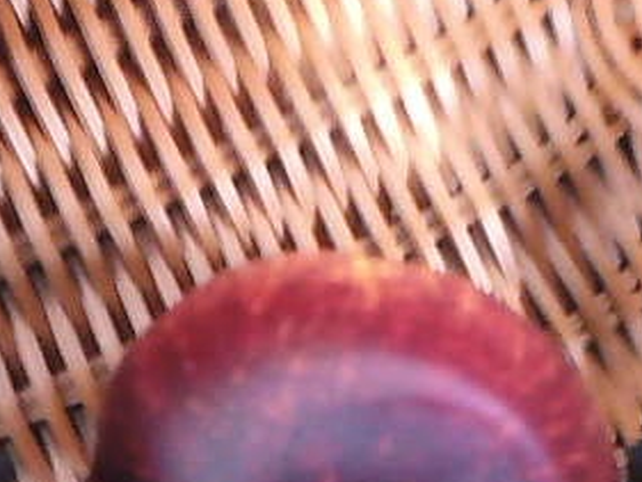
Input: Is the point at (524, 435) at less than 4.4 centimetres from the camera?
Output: No
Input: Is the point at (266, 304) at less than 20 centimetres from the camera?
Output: Yes
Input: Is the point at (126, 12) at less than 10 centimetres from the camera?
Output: No
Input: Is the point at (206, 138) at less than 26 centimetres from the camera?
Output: Yes
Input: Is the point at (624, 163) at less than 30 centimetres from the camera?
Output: Yes
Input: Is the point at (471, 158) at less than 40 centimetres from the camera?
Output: Yes
